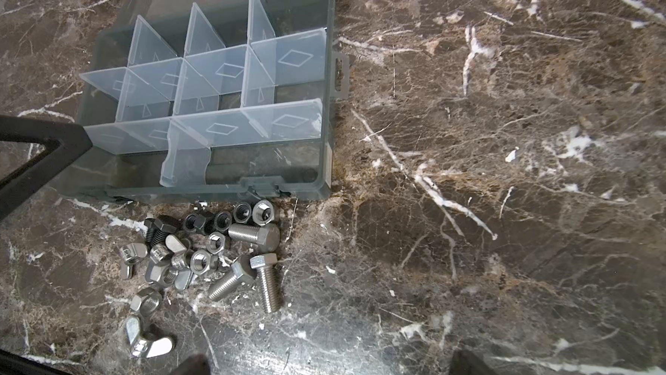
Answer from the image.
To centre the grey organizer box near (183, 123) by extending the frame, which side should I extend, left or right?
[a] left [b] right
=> [a]
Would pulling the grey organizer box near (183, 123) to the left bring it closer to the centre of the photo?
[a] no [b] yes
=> [a]
